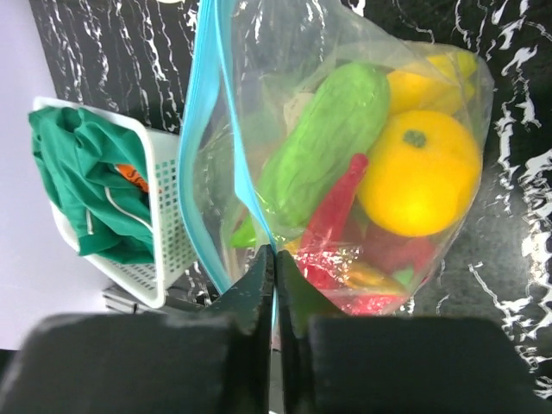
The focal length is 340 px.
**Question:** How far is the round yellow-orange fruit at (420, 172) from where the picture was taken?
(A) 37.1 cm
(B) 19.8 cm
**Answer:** (B) 19.8 cm

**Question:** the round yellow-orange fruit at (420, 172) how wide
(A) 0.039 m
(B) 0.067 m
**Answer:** (B) 0.067 m

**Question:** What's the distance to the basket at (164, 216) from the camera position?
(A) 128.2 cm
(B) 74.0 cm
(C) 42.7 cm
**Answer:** (C) 42.7 cm

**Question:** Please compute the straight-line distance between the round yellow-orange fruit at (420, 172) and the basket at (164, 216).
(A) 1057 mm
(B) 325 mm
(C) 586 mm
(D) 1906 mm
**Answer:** (B) 325 mm

